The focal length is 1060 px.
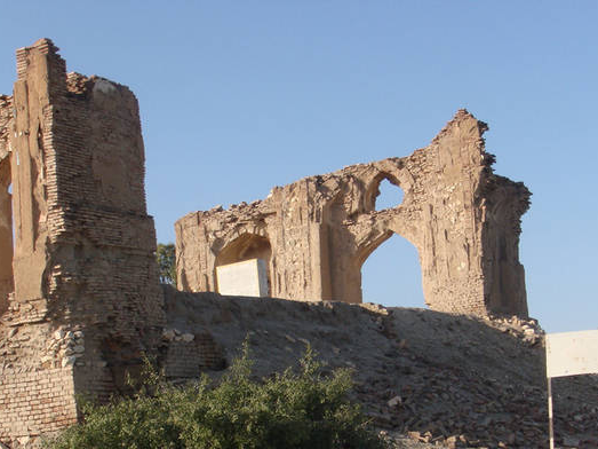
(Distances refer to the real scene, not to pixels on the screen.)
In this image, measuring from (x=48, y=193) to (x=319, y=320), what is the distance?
594 centimetres

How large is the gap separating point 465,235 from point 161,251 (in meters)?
14.2

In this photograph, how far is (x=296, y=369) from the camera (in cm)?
1343

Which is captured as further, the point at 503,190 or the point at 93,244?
the point at 503,190

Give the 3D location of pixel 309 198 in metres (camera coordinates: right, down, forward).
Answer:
(0.24, -0.61, 25.14)

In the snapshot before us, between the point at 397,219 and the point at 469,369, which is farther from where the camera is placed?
the point at 397,219

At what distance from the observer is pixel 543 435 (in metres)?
13.3

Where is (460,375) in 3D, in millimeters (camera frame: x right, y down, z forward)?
(2362, 2204, 15678)

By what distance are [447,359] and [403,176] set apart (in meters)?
7.59

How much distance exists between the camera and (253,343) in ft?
46.2

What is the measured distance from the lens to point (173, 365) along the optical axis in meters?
12.3

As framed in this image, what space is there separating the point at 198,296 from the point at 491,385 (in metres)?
4.54

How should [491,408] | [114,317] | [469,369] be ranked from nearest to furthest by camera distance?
[114,317], [491,408], [469,369]

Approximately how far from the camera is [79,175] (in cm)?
1223

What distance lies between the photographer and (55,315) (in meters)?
11.7

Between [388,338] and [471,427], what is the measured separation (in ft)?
14.4

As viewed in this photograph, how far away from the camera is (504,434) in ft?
42.6

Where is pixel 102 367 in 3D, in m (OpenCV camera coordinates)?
(-2.12, 1.53, 11.41)

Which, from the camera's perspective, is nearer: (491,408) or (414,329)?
(491,408)

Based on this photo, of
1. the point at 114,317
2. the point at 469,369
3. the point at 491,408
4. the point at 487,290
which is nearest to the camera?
the point at 114,317

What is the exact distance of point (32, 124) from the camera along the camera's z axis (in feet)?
40.4

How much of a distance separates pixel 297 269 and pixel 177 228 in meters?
3.98

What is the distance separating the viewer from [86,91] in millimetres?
12626
